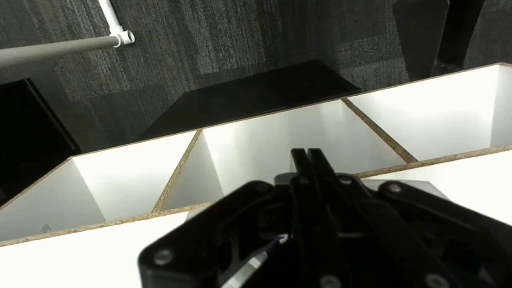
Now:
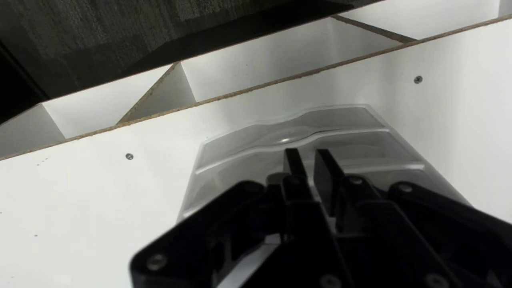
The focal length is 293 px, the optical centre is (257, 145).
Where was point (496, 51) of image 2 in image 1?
[484, 176]
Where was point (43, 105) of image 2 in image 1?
[74, 160]
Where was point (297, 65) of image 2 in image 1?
[309, 138]
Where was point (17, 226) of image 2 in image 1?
out of view
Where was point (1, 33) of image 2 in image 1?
[35, 76]
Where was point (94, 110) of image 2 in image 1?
[120, 166]
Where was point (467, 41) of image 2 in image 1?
[459, 167]
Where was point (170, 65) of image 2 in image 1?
[194, 132]
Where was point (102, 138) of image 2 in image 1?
[141, 225]
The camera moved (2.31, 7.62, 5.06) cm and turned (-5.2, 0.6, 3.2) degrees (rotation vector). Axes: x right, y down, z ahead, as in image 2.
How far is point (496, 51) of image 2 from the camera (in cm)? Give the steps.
Match in image 1: (484, 176)
Lens distortion: small
With the camera's turn undone = (484, 176) rotated by (5.2, -0.6, -3.2) degrees = (479, 137)
Shift in y = 137 - 51 = 86 px
Pixels from centre = 137 - 145 = -8 px
Depth = (focal length * move down - pixels from centre * move ahead) / shift = (293 * 7.62 - (-8) * 5.06) / 86 = (2232.66 - (-40.48)) / 86 = 2273.14 / 86 = 26.4 cm
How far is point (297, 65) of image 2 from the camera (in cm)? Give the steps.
Match in image 1: (309, 138)
Lens distortion: small
With the camera's turn undone = (309, 138) rotated by (5.2, -0.6, -3.2) degrees = (305, 108)
Shift in y = 108 - 65 = 43 px
Pixels from centre = 108 - 145 = -37 px
Depth = (focal length * move down - pixels from centre * move ahead) / shift = (293 * 7.62 - (-37) * 5.06) / 43 = (2232.66 - (-187.22)) / 43 = 2419.88 / 43 = 56.3 cm
